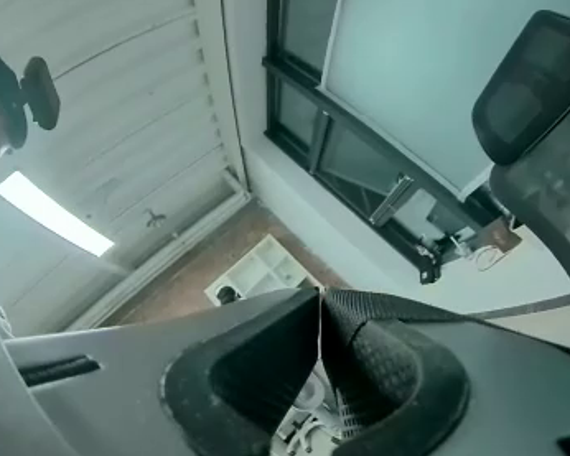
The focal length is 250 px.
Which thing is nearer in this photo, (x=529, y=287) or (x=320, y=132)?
(x=529, y=287)

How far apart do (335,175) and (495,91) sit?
2.048 metres

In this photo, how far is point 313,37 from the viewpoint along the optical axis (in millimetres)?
1421

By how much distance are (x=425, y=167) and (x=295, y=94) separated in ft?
4.364

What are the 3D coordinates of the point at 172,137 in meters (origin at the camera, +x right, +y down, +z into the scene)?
(-1.075, -0.799, 2.164)

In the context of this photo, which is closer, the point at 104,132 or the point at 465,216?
the point at 465,216

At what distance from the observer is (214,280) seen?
10.419ft

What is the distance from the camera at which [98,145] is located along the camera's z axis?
5.511ft

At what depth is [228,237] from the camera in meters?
3.356

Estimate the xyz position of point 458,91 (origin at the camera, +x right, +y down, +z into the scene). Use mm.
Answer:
(861, -645, 931)

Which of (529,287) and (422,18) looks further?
(529,287)

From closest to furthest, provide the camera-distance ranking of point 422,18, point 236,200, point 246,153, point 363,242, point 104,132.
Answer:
point 422,18 → point 104,132 → point 363,242 → point 246,153 → point 236,200

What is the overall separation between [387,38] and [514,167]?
3.390ft

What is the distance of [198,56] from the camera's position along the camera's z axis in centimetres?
166.2

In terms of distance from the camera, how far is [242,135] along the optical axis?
2503 mm

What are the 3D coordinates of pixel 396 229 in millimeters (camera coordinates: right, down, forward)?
(1052, 46, 2270)

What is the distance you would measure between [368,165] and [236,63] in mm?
1369

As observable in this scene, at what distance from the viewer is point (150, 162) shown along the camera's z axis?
221.2 cm

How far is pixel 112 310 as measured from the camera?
2.877 meters

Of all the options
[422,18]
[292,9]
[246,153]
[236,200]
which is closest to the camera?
[422,18]

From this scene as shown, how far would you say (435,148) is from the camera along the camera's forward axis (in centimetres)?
128.3

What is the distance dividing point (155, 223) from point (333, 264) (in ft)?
6.536
